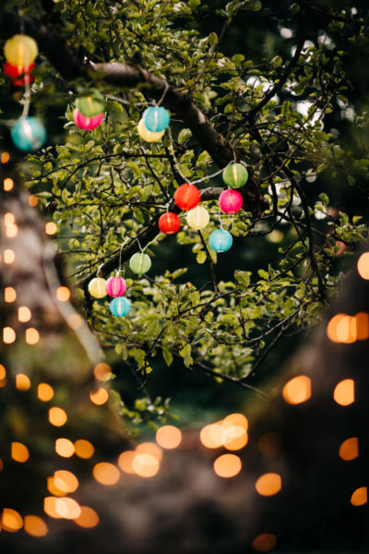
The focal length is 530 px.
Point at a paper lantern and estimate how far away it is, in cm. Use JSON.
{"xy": [29, 134], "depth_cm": 120.4}
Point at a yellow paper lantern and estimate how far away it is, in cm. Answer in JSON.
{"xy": [20, 50], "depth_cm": 107.5}
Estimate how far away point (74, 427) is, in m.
0.939
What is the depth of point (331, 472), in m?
0.889
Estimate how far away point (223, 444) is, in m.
0.920
